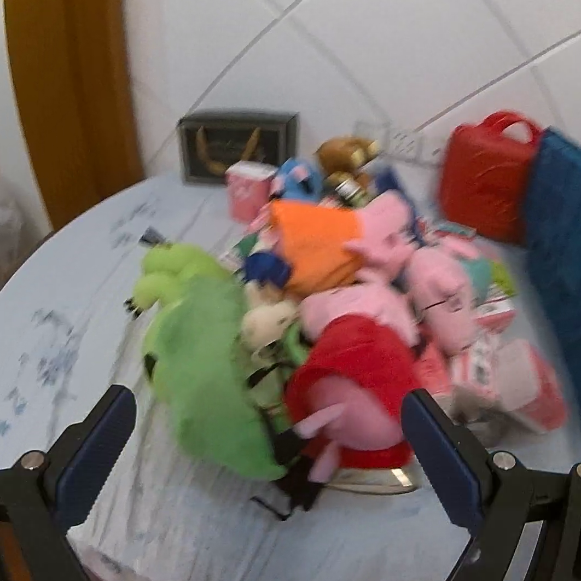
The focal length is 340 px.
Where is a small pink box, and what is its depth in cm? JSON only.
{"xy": [249, 180], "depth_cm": 59.4}
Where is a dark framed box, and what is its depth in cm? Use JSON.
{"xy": [213, 138], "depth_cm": 72.2}
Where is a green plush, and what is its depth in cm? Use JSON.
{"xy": [198, 362], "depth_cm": 27.0}
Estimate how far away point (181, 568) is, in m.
0.232
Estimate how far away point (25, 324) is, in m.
0.469
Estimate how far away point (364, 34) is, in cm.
56.4
